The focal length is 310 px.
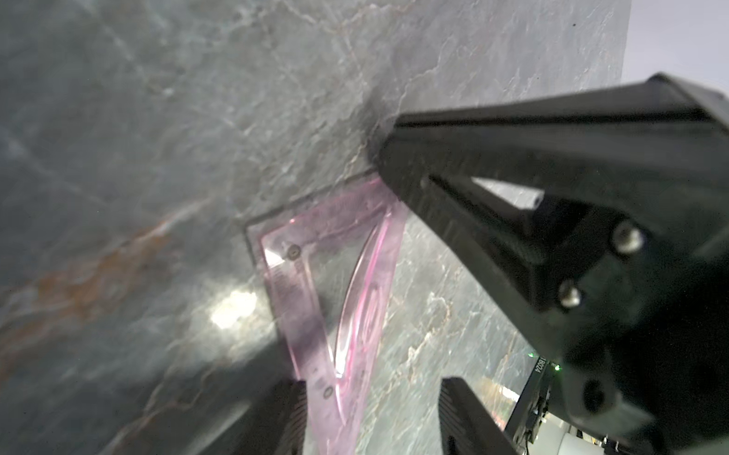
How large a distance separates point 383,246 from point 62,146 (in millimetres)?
88

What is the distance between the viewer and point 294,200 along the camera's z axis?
3.33 inches

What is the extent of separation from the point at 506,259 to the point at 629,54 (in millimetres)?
448

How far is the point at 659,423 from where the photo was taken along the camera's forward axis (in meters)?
0.064

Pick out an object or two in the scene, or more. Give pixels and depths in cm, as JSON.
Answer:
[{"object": "purple triangle ruler", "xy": [332, 281], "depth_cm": 10.1}]

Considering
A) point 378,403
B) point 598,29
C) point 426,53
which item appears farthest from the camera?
point 598,29

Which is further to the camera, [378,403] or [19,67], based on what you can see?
[378,403]

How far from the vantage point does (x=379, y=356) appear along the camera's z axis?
5.00 inches

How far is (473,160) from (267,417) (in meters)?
0.077

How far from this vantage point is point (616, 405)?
66mm

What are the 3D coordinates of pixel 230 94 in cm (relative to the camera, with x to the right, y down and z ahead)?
(-2.9, -2.7, 6.8)

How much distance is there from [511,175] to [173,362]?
0.087 m

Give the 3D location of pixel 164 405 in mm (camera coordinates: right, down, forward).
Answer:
(-45, 38, 71)

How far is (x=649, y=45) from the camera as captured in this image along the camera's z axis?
0.356 metres

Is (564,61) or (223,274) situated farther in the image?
(564,61)

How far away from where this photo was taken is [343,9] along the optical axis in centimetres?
8.3

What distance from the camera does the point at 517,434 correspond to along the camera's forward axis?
0.309 m

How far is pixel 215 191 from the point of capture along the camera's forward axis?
0.070m
